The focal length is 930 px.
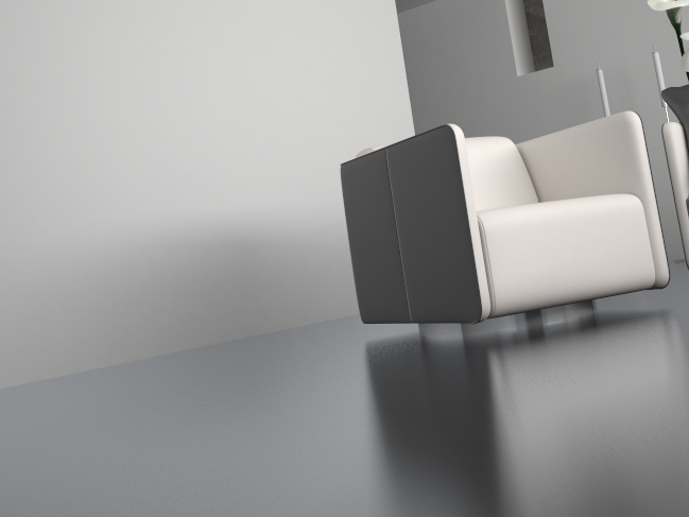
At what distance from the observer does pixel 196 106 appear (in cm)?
451

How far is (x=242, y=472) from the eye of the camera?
1.42 metres

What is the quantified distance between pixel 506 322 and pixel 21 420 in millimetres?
1475

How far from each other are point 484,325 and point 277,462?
67.8 inches

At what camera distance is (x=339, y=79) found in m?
5.33

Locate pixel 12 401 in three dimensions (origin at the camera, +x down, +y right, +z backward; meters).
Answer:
(0.44, -1.04, -3.07)

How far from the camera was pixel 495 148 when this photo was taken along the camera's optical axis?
11.9ft

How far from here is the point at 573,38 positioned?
6.54 meters

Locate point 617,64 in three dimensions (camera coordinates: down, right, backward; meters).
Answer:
(-1.34, 1.90, -6.34)

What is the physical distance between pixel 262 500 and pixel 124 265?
303cm

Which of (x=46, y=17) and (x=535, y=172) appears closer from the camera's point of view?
(x=535, y=172)

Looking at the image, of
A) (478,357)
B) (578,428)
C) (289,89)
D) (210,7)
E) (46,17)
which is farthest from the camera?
(289,89)

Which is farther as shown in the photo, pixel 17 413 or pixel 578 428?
pixel 17 413

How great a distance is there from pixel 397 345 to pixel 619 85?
402 cm

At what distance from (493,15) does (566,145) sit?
3.82 meters

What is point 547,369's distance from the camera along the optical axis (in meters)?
1.99

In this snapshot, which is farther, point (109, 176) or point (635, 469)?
point (109, 176)

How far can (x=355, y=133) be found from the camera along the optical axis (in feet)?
17.7

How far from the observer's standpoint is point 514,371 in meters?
2.05

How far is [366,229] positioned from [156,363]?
1025 millimetres

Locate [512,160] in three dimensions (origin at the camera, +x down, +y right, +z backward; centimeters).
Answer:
(-38, 66, -363)

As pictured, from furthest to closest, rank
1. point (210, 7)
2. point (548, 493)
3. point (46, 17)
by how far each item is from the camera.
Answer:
point (210, 7), point (46, 17), point (548, 493)

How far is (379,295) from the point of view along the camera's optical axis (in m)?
3.41
